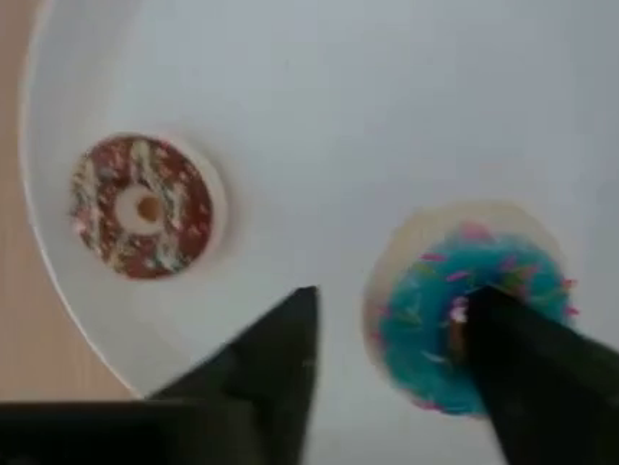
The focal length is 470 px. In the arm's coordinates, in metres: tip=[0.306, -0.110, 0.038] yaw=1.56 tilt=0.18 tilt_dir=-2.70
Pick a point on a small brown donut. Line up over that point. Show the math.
Small brown donut: at (145, 208)
Spot straight below the gripper: (387, 295)
Offset right in the image: about -0.073 m
Offset up in the image: about 0.014 m
Image right, in the arm's axes = (cos(yaw), sin(yaw)) = (cos(1.56), sin(1.56)) = (0.011, 1.000)
Image up, in the arm's axes = (-sin(yaw), cos(yaw)) = (-1.000, 0.011)
Move = offset right * image right + offset up * image up = -0.073 * (0.011, 1.000) + 0.014 * (-1.000, 0.011) = (-0.015, -0.073) m
New position = tip + move = (0.306, -0.110) + (-0.015, -0.073) = (0.291, -0.183) m
Distance to move = sqrt((-0.015)^2 + (-0.073)^2) = 0.075 m
Lined up before moving (within 0.02 m)? 0.075 >= 0.02, so no
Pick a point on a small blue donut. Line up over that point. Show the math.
Small blue donut: at (465, 316)
Spot straight below the gripper: (387, 295)
Offset right in the image: about 0.016 m
Offset up in the image: about -0.001 m
Image right, in the arm's axes = (cos(yaw), sin(yaw)) = (cos(1.56), sin(1.56)) = (0.011, 1.000)
Image up, in the arm's axes = (-sin(yaw), cos(yaw)) = (-1.000, 0.011)
Move = offset right * image right + offset up * image up = 0.016 * (0.011, 1.000) + (-0.001) * (-1.000, 0.011) = (0.001, 0.016) m
New position = tip + move = (0.306, -0.110) + (0.001, 0.016) = (0.307, -0.094) m
Distance to move = sqrt(0.001^2 + 0.016^2) = 0.016 m
Lined up before moving (within 0.02 m)? 0.016 < 0.02, so yes
